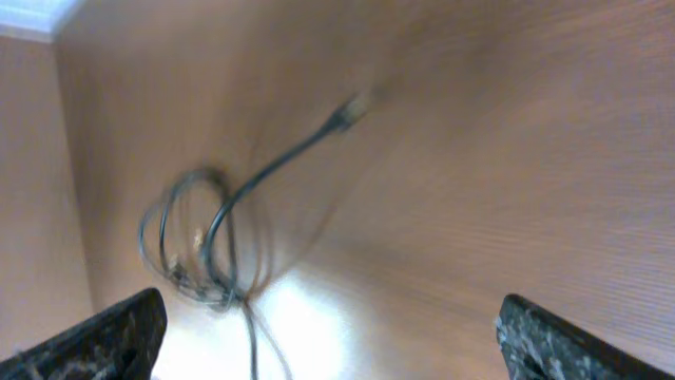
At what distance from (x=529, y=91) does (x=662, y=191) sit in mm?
75

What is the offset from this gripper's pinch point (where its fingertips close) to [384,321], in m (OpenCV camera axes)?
(0.039, 0.069, 0.171)

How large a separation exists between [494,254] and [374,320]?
0.113 metres

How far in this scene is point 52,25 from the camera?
74.0cm

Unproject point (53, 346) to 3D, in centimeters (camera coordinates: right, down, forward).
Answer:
(-5.3, 3.0, 6.4)

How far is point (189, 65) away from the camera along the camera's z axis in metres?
0.415

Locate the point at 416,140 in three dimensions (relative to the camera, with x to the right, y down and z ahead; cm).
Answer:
(5.5, -3.2, 23.0)

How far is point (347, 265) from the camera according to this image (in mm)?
284

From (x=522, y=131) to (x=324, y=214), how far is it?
0.165 metres

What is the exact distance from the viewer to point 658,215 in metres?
0.155

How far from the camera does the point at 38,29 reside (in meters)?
0.756

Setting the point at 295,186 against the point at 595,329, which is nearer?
the point at 595,329

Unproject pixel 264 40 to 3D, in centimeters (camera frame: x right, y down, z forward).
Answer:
(-6.6, -13.8, 31.8)

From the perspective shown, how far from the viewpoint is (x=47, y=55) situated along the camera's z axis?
81.8 cm

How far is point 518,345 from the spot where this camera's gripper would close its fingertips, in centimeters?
4.8

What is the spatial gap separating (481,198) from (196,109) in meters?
0.345

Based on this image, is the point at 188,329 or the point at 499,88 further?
the point at 188,329

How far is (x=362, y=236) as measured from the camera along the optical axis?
0.270 meters

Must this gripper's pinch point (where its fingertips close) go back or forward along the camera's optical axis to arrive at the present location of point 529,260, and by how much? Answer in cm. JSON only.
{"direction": "forward", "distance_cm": 9.8}

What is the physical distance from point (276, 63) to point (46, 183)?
0.824m

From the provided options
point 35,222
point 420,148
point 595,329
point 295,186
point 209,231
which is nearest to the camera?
point 595,329

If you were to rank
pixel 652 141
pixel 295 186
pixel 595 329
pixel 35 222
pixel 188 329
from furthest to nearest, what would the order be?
pixel 35 222 > pixel 188 329 > pixel 295 186 > pixel 595 329 > pixel 652 141

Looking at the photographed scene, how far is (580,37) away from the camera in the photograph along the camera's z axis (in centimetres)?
16.5

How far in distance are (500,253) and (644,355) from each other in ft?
0.250

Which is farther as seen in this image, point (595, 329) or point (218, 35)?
point (218, 35)

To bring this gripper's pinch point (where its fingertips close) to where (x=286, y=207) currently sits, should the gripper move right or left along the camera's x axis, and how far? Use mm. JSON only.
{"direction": "left", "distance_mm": 46}

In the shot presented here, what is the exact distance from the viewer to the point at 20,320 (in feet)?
2.574
